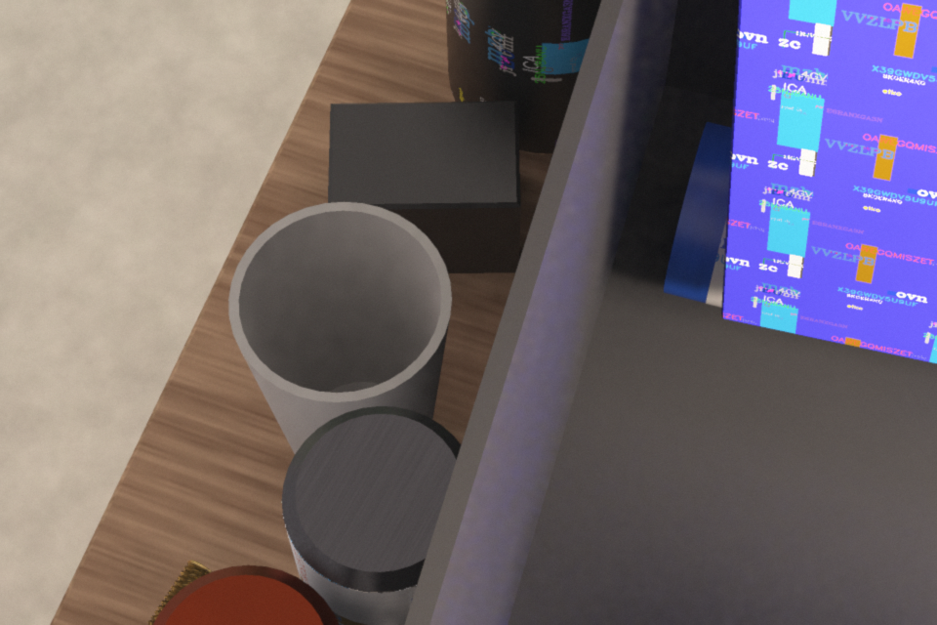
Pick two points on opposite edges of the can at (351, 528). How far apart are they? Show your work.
True size ≈ 5.7 cm
Edges: (328, 604), (390, 406)
Size in pixels = √((390 - 328)² + (604 - 406)²) = 207 px
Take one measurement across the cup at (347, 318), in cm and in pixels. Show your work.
True size ≈ 6.4 cm
Edges: (238, 346), (450, 293)
Size in pixels = √((450 - 238)² + (346 - 293)²) = 219 px
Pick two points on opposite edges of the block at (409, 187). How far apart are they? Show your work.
True size ≈ 6.5 cm
Edges: (328, 189), (519, 186)
Size in pixels = √((519 - 328)² + (189 - 186)²) = 191 px
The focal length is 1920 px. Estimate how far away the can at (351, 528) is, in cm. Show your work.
Distance = focal length · true size / size in pixels = 1920 · 5.7 / 207 = 52.9 cm
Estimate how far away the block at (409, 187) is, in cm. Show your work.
Distance = focal length · true size / size in pixels = 1920 · 6.5 / 191 = 65.3 cm
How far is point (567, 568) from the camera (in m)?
0.64
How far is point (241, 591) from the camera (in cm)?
50.0
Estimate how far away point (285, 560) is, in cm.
64.4
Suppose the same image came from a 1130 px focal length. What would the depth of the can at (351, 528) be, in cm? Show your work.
Distance = focal length · true size / size in pixels = 1130 · 5.7 / 207 = 31.1 cm
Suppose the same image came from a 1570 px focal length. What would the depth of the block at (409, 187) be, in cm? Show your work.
Distance = focal length · true size / size in pixels = 1570 · 6.5 / 191 = 53.4 cm
